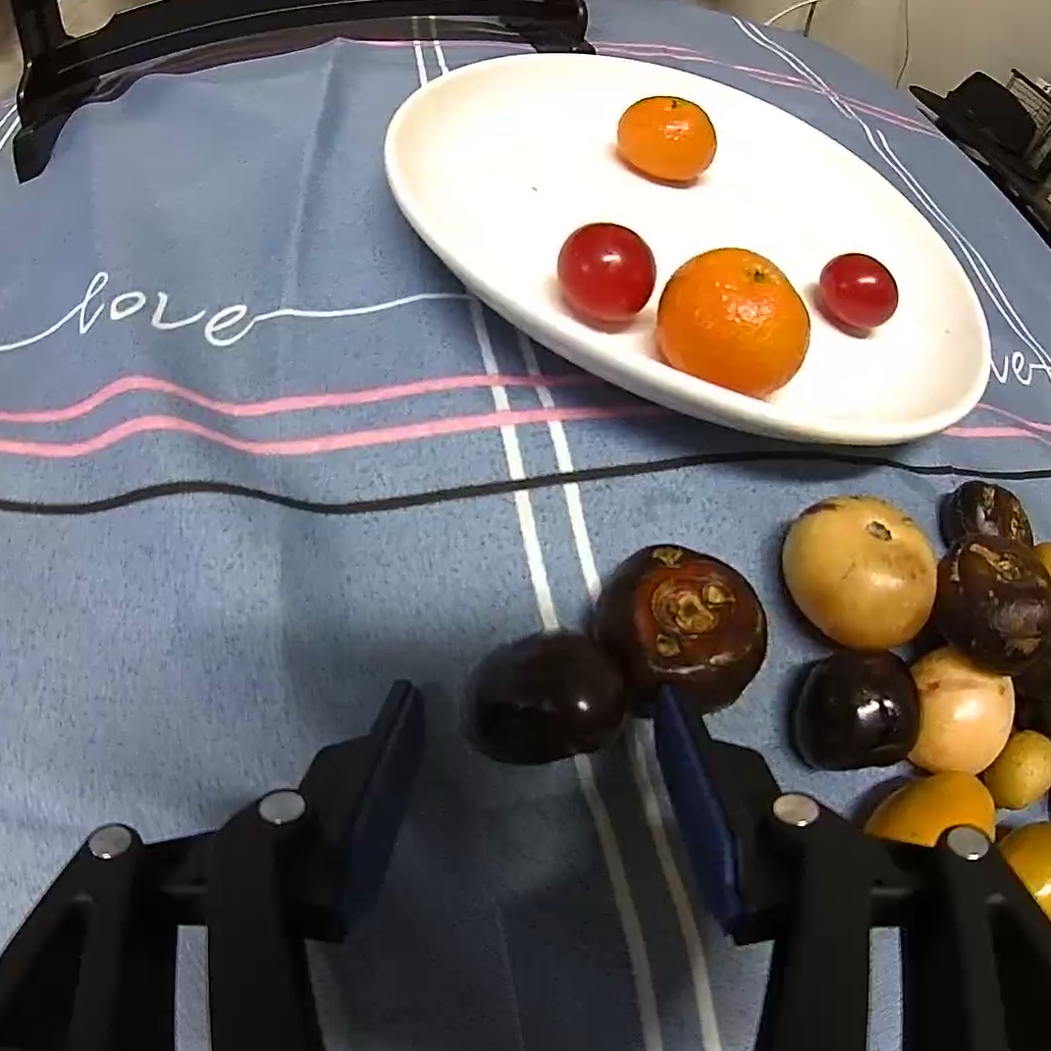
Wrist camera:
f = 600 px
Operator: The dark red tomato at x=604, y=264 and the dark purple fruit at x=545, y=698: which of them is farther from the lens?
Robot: dark red tomato
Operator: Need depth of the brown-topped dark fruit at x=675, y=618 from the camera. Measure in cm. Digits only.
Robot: 13.0
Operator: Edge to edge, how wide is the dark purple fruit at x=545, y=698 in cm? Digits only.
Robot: 3.2
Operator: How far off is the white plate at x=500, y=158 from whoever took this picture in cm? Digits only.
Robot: 21.7
